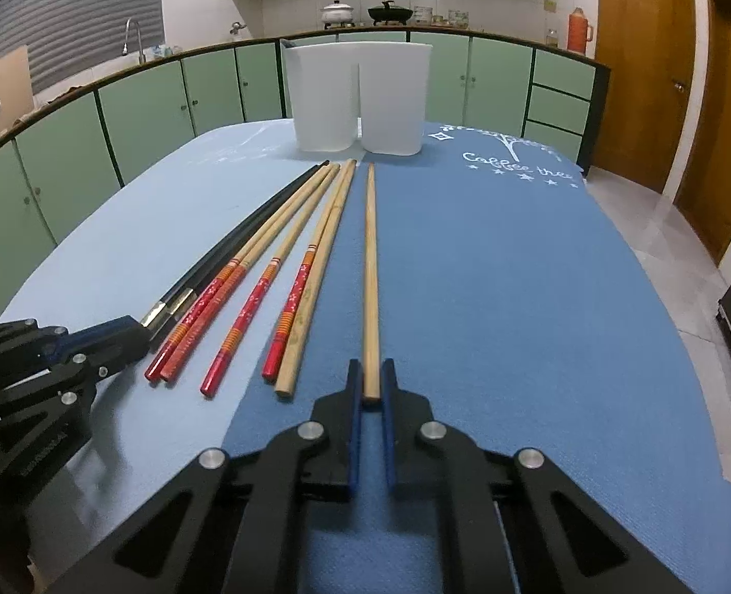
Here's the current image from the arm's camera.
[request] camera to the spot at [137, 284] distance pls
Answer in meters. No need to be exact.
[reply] The spot at [137, 284] sits about 0.17 m away.
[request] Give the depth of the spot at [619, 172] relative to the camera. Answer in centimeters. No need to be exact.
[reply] About 174 cm.
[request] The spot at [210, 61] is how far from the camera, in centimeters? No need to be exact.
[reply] Somewhere near 122 cm.
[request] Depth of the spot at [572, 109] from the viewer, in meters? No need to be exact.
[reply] That's 1.28 m.
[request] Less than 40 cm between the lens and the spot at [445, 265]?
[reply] Yep
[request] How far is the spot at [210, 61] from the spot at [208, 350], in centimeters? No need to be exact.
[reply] roughly 188 cm
